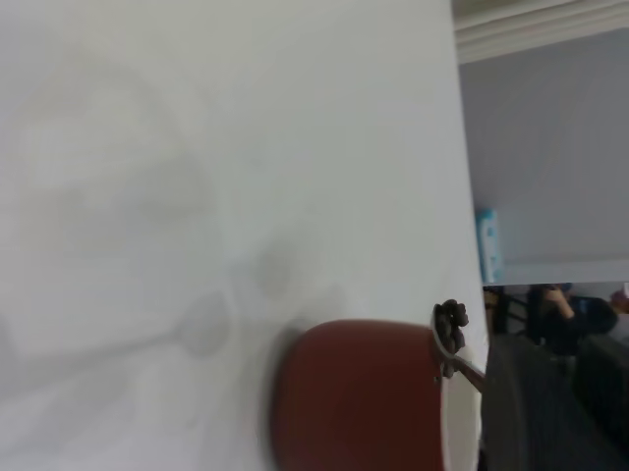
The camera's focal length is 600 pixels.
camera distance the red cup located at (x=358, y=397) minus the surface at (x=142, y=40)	0.037 metres
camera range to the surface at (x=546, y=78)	1.328 metres
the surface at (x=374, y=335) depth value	0.297 metres
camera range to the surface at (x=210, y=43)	0.279 metres
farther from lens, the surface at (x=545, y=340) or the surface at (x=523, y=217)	the surface at (x=545, y=340)
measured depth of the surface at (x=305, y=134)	0.363 metres
